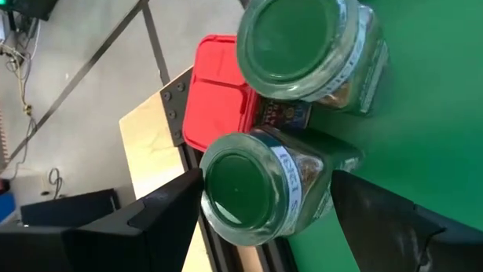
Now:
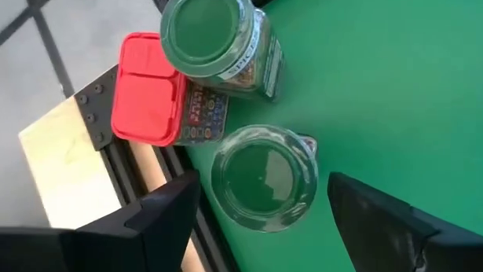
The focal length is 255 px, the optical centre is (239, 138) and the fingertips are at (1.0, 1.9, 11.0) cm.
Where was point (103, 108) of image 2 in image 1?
[182, 107]
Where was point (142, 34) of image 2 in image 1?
[217, 36]
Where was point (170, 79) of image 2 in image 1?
[242, 88]
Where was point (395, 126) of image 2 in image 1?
out of view
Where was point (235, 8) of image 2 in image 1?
[333, 9]
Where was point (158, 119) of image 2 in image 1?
[223, 131]
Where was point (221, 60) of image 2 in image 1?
[305, 79]
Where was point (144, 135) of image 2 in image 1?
[207, 145]
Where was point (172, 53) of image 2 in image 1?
[247, 67]
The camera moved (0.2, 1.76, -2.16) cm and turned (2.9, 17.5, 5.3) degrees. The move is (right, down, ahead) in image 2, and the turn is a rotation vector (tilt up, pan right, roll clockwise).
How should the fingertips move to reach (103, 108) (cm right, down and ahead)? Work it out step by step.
Match in image 1: (182, 107)
Lens distortion: small
Corrected for the turn = (182, 107) rotated by (-2.9, -17.5, -5.3) degrees = (89, 127)
Disparity in y = 127 - 108 = 19 px
Pixels from centre = 127 - 138 = -11 px
Depth = (focal length * move down - pixels from centre * move ahead) / disparity = (255 * 1.76 - (-11) * (-2.16)) / 19 = (448.8 - 23.76) / 19 = 425.04 / 19 = 22.4 cm
Right of the camera ≈ -12.1 cm
Down from the camera ≈ -2.6 cm
Offset = (right, down, depth) - fingertips = (-12.1, -2.6, 22.4) - (1.0, 1.9, 11.0) = (-13.1, -4.5, 11.4) cm
Between the fingers? no
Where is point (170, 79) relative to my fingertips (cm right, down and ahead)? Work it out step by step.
Match in image 1: (242, 88)
Lens distortion: small
Corrected for the turn = (242, 88) rotated by (-2.9, -17.5, -5.3) degrees = (158, 103)
Disparity in y = 103 - 79 = 24 px
Pixels from centre = 103 - 138 = -35 px
Depth = (focal length * move down - pixels from centre * move ahead) / disparity = (255 * 1.76 - (-35) * (-2.16)) / 24 = (448.8 - 75.6) / 24 = 373.2 / 24 = 15.5 cm
Right of the camera = (x - centre x) * depth / focal length = (170 - 239) * 15.5 / 255 = -4.2 cm
Down from the camera = (y - centre y) * depth / focal length = (79 - 138) * 15.5 / 255 = -3.6 cm
Offset = (right, down, depth) - fingertips = (-4.2, -3.6, 15.5) - (1.0, 1.9, 11.0) = (-5.2, -5.5, 4.5) cm
Between the fingers? no
